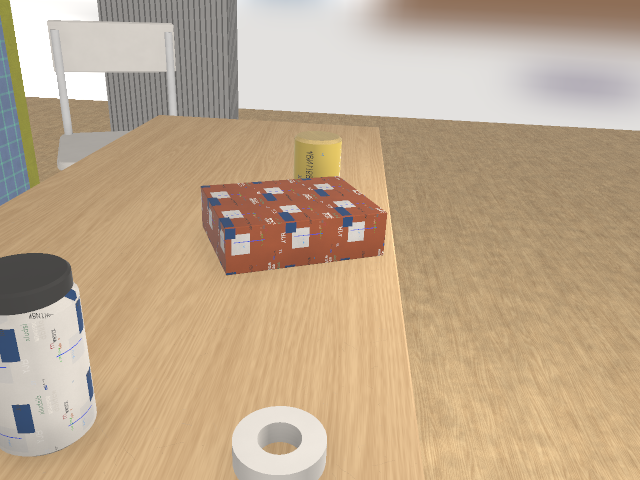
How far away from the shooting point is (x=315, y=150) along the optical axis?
839 mm

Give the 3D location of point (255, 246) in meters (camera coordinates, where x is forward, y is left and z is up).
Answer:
(0.660, 0.076, -0.008)

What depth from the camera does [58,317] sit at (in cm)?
36.5

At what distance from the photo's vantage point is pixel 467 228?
8.543 ft

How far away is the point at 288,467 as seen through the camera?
37.2 centimetres

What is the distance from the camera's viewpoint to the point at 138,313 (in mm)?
577

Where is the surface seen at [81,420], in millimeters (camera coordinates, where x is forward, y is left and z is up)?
(404, 173, -131)

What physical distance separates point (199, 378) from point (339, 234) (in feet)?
0.91

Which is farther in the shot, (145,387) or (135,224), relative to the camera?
(135,224)

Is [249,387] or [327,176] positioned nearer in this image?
[249,387]

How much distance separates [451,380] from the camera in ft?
5.09

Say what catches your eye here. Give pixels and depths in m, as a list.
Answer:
- box [290,223]: 0.665 m

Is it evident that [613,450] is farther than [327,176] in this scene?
Yes

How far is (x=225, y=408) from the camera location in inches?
17.74

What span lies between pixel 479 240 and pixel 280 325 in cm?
205.4

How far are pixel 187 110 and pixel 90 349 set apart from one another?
1.91 metres

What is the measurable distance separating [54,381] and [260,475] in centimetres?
15.2

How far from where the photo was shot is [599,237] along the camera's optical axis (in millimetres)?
2570
